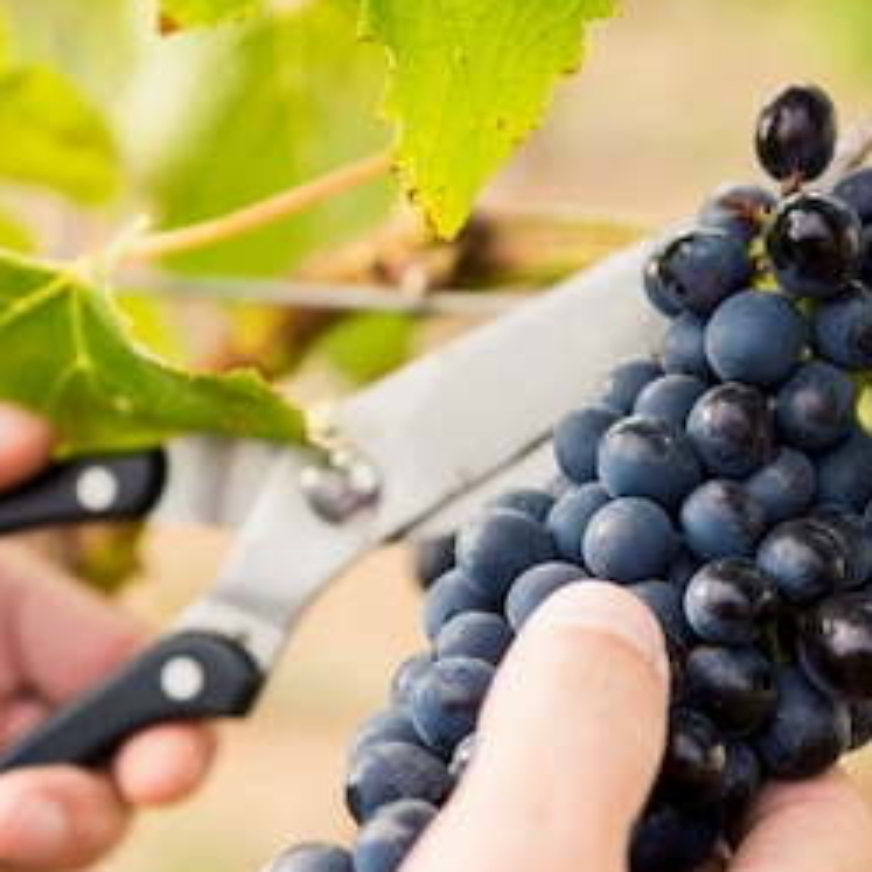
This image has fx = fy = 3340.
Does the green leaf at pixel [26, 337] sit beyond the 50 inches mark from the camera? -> no
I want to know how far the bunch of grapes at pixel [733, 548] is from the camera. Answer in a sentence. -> The distance between the lens and the bunch of grapes at pixel [733, 548] is 43.0 centimetres.
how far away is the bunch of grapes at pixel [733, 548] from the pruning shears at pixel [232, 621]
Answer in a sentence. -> The distance from the pruning shears at pixel [232, 621] to the bunch of grapes at pixel [733, 548] is 13.9 centimetres.
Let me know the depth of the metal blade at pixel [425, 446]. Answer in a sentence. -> The metal blade at pixel [425, 446] lies at roughly 52.4 centimetres from the camera.
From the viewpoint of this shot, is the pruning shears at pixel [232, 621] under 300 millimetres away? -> no
